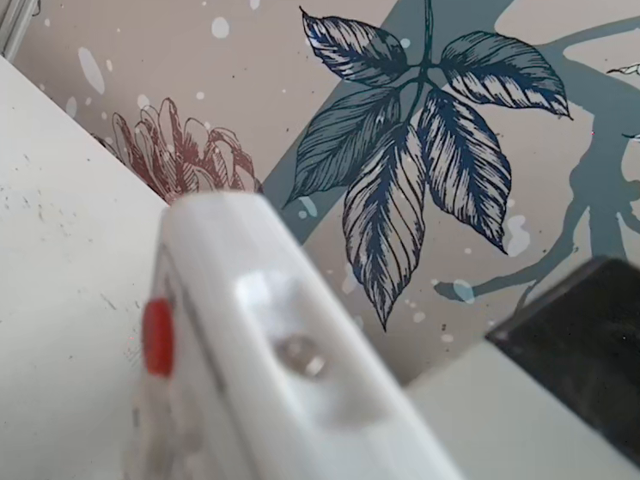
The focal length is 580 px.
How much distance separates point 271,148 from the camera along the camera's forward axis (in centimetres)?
73.9

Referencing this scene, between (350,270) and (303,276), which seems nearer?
(303,276)

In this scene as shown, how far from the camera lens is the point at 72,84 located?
29.83 inches

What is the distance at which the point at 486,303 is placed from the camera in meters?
0.760

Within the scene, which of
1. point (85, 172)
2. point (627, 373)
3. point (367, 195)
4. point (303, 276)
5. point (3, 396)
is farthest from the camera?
point (367, 195)

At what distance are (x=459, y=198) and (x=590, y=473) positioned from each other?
2.125 feet

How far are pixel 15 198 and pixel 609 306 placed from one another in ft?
1.775

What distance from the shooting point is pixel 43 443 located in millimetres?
376

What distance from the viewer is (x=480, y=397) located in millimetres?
98

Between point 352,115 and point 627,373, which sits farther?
point 352,115

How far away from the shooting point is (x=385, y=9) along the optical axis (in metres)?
0.664

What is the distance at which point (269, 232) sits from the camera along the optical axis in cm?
6.7

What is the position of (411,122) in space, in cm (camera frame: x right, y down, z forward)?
(9.1, -12.4, 70.2)

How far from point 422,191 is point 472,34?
164 mm

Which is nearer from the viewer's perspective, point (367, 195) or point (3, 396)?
point (3, 396)

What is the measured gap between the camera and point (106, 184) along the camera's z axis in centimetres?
65.4

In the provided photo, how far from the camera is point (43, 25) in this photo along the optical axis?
0.736 metres

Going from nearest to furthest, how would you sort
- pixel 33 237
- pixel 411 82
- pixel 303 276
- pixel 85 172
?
pixel 303 276, pixel 33 237, pixel 85 172, pixel 411 82

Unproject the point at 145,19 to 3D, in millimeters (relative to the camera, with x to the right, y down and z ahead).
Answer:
(-222, -268, 709)

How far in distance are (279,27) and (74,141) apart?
0.280 m

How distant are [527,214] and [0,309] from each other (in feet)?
1.809

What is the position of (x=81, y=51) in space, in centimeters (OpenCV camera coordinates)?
(-32.5, -24.6, 73.8)

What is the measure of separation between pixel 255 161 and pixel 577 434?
67.8 centimetres
